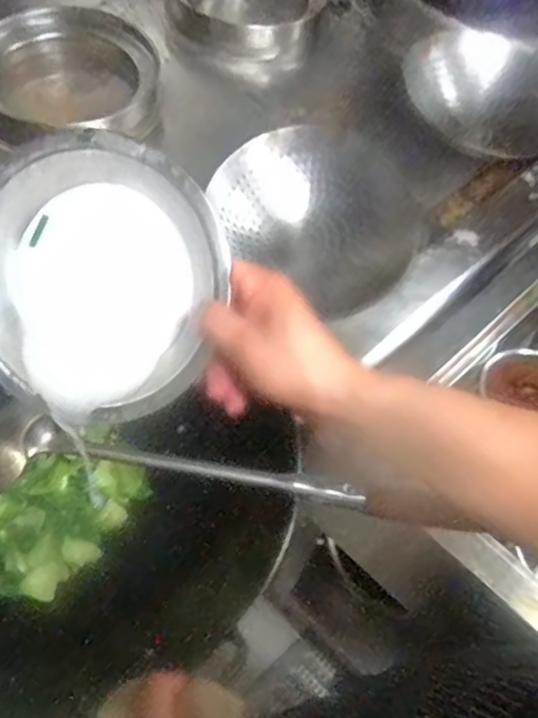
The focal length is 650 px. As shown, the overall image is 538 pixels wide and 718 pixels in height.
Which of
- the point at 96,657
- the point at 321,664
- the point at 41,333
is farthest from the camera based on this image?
the point at 321,664

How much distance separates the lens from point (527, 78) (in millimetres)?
1190

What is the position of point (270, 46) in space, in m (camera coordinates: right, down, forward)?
(-0.001, -0.558, 1.238)

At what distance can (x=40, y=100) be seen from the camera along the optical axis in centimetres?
113.2

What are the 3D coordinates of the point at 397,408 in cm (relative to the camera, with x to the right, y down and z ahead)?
(8.0, 3.3, 41.1)

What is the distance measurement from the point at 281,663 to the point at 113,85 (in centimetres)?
113.9

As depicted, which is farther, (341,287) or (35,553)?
(341,287)

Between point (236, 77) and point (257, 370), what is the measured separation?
907mm

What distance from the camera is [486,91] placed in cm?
119.4

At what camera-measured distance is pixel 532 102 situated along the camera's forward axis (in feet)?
3.863

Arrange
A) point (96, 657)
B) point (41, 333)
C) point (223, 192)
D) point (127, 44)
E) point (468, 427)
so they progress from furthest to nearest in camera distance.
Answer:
point (127, 44) → point (223, 192) → point (96, 657) → point (41, 333) → point (468, 427)

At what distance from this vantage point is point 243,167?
933 millimetres

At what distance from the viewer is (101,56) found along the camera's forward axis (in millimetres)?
1129

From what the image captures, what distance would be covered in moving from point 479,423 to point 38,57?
40.35 inches

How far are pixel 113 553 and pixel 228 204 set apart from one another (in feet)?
1.702

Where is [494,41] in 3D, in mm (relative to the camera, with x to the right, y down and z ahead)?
(384, -541, 1212)

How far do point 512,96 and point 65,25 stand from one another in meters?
0.757

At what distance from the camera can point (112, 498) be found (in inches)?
25.63

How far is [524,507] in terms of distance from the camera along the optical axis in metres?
0.396

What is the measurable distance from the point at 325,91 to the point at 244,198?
0.379 metres

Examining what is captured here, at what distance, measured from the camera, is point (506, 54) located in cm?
119.5

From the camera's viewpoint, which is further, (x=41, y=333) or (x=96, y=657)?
(x=96, y=657)

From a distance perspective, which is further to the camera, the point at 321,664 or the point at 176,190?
the point at 321,664
